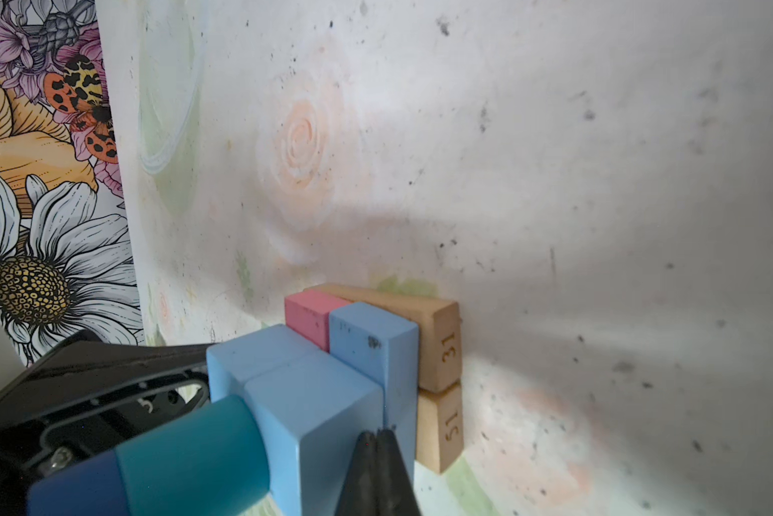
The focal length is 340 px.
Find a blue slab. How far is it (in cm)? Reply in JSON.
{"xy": [249, 355], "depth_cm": 11.7}
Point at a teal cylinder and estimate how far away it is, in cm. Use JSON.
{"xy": [196, 476], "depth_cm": 8.4}
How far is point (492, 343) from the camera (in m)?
0.106
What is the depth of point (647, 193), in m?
0.074
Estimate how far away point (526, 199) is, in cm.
9.3
